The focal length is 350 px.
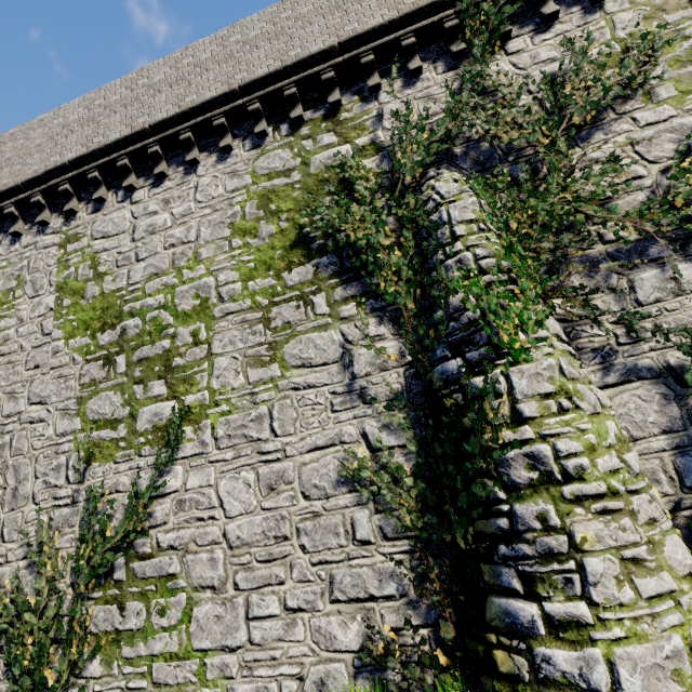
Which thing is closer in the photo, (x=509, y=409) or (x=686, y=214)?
(x=509, y=409)

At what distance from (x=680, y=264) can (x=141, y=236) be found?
37.9 ft

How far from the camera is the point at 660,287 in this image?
5.77m

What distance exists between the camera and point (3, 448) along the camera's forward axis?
27.4 feet

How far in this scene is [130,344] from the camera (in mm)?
8227

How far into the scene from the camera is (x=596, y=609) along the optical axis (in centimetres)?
400

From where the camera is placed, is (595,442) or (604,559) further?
(595,442)

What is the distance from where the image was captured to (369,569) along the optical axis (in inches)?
227

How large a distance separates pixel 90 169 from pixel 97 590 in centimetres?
1044

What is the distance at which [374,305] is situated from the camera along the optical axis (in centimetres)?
695

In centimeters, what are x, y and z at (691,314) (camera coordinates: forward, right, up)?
(556, 555, 51)

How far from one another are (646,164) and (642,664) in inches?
299

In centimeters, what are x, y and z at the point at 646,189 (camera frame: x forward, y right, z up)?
(623, 541, 282)

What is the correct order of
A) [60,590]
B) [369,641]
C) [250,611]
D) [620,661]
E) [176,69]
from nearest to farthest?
[620,661] < [369,641] < [250,611] < [60,590] < [176,69]

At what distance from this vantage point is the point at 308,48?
8625mm

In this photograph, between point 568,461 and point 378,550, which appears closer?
point 568,461

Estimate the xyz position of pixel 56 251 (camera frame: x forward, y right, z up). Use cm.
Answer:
(974, -814, 266)

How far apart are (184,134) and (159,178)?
1.34 meters

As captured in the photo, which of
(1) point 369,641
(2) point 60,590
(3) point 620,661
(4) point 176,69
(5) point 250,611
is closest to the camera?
(3) point 620,661

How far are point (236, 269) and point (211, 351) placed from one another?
1987 mm

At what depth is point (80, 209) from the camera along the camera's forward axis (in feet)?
32.7

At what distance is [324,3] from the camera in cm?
891

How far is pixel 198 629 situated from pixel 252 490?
2502mm
